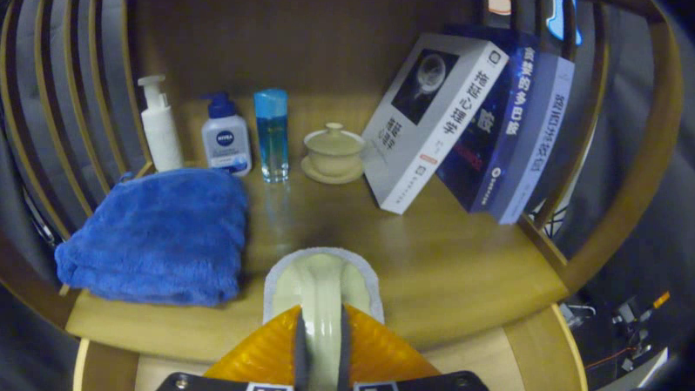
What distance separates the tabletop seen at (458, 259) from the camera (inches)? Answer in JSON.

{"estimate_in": 11.1}

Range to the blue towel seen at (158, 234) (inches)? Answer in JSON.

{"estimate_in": 7.9}

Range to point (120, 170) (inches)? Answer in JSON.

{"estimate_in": 11.6}

